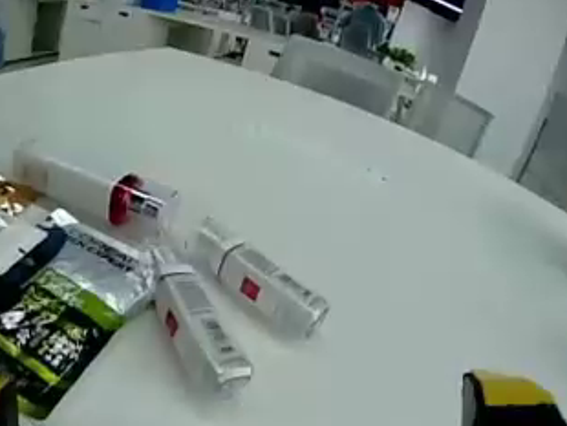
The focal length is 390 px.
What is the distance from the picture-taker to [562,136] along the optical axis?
7.805ft

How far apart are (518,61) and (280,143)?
245.7 centimetres

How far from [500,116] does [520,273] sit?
7.751 feet

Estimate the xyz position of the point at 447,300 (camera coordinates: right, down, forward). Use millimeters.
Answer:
(172, 90, 369)

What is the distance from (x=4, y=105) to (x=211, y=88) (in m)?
0.454

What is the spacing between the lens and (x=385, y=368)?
0.263 meters

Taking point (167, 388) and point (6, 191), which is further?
point (6, 191)

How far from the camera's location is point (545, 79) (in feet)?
7.115

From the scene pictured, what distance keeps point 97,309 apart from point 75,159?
0.221 m

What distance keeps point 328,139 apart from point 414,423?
566 millimetres

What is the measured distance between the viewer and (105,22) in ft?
7.910

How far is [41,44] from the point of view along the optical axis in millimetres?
3105

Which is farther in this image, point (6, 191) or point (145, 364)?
point (6, 191)

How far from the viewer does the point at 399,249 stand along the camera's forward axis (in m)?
0.430

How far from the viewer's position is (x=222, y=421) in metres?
0.188

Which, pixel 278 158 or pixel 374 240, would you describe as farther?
pixel 278 158

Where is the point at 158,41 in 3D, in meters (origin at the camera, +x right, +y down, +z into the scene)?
(-0.938, -1.337, 2.653)

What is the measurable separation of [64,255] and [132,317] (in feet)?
0.241

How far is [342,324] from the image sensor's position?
292mm

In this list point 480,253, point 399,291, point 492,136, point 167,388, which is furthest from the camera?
point 492,136

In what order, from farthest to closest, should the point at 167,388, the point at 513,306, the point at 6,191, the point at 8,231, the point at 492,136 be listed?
1. the point at 492,136
2. the point at 513,306
3. the point at 6,191
4. the point at 8,231
5. the point at 167,388

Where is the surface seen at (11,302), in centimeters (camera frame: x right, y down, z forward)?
(-16.8, 5.7, 19.2)

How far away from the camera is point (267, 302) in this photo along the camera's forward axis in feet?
0.866
